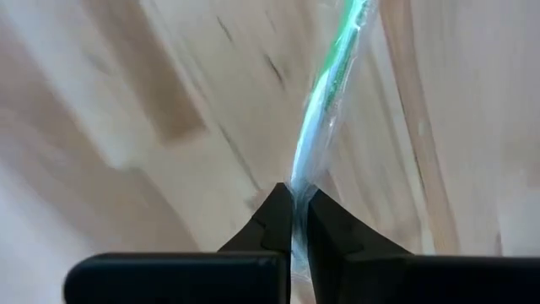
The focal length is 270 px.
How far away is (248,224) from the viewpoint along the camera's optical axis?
7.3 centimetres

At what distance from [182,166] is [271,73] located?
0.057 meters

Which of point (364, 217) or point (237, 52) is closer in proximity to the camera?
point (237, 52)

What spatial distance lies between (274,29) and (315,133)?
0.050 m

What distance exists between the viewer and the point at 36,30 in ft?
0.322

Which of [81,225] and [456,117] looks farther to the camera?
[456,117]

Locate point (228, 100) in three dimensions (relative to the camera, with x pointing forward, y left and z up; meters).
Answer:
(0.118, 0.019, 0.024)

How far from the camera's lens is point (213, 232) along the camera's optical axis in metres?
0.137

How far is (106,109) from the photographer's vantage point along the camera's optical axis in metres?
0.110

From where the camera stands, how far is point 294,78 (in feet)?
0.397

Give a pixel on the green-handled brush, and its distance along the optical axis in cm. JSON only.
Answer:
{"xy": [331, 72], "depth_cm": 12.3}

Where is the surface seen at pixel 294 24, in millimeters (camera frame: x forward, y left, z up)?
(114, -9, 54)

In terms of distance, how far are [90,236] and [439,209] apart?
186 mm

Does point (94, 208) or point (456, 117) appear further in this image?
point (456, 117)

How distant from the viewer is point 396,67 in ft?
0.422

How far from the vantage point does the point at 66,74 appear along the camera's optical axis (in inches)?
4.09

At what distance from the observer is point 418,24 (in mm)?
124

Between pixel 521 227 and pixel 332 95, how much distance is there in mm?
165
